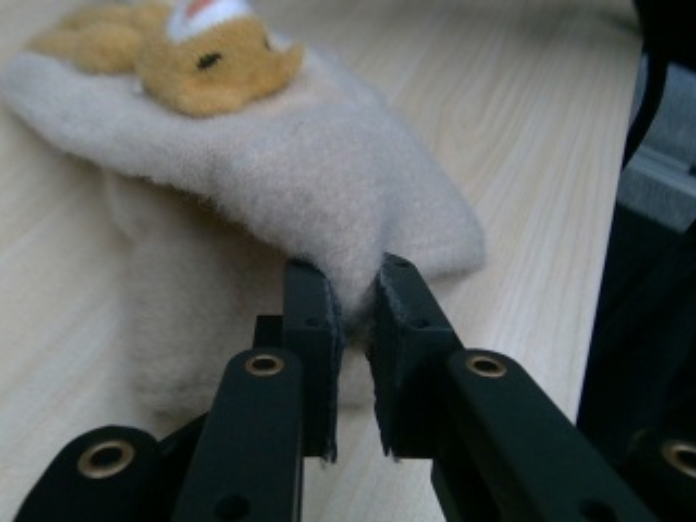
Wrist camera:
- depth of the spot at pixel (190, 233): 0.119 m
- depth of the spot at pixel (403, 379): 0.075 m
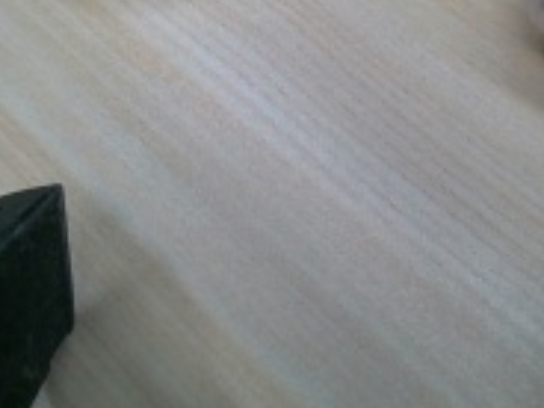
- depth of the spot at pixel (512, 240): 0.104 m
- depth of the spot at pixel (400, 110): 0.115 m
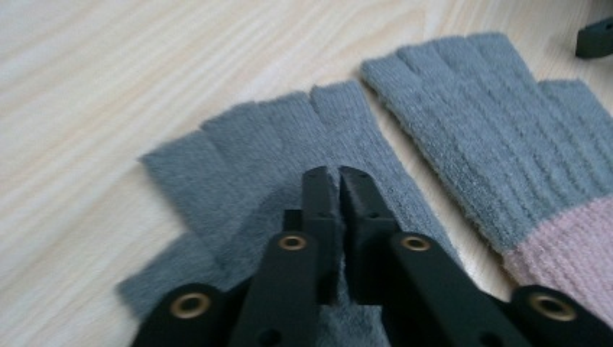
- depth of the spot at pixel (133, 84): 0.137 m
- depth of the spot at pixel (32, 87): 0.130 m
